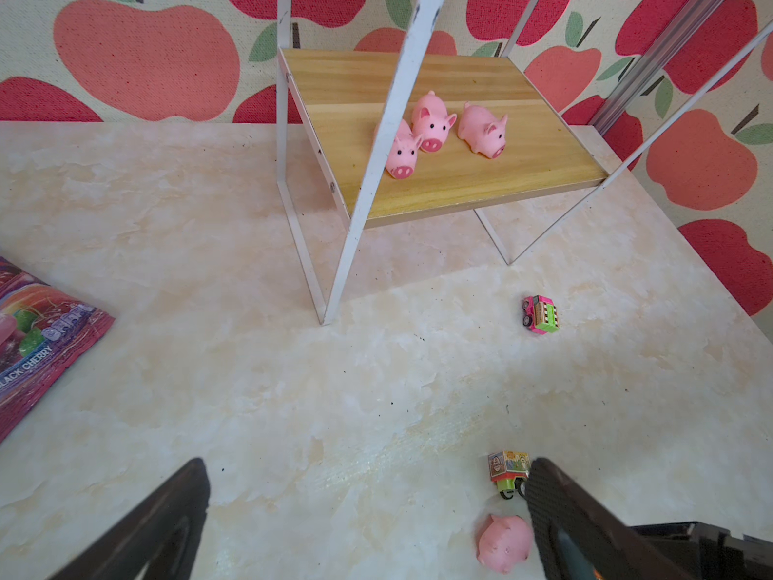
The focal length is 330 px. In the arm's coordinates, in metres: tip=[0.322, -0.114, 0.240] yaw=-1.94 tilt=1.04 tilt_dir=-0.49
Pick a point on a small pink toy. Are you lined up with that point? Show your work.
Small pink toy: pixel (482, 130)
Spot straight below the gripper: (313, 495)
Offset right in the image ≈ 0.114 m
Offset up in the image ≈ 0.250 m
Image right, in the arm's axes = (cos(yaw), sin(yaw)) = (cos(-1.94), sin(-1.94)) = (-0.361, -0.933)
Image up, in the arm's axes = (-sin(yaw), cos(yaw)) = (0.933, -0.361)
Move = offset right × image right + offset up × image up = 0.114 × (-0.361, -0.933) + 0.250 × (0.933, -0.361) = (0.192, -0.197) m
Goal = tip + move = (0.322, -0.114) + (0.192, -0.197) = (0.514, -0.311) m
Length of the move = √(0.192² + (-0.197)²) = 0.275 m
Lined up (within 0.02 m)? 0.275 ≥ 0.02, so no
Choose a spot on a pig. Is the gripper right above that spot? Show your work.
Pig: pixel (505, 545)
Spot straight below the gripper: (313, 495)
Offset right in the image ≈ 0.164 m
Offset up in the image ≈ -0.035 m
Image right, in the arm's axes = (cos(yaw), sin(yaw)) = (cos(-1.94), sin(-1.94)) = (-0.361, -0.933)
Image up, in the arm's axes = (-sin(yaw), cos(yaw)) = (0.933, -0.361)
Move = offset right × image right + offset up × image up = 0.164 × (-0.361, -0.933) + (-0.035) × (0.933, -0.361) = (-0.092, -0.140) m
Goal = tip + move = (0.322, -0.114) + (-0.092, -0.140) = (0.230, -0.254) m
Length of the move = √((-0.092)² + (-0.140)²) = 0.168 m
Lined up (within 0.02 m)? 0.168 ≥ 0.02, so no
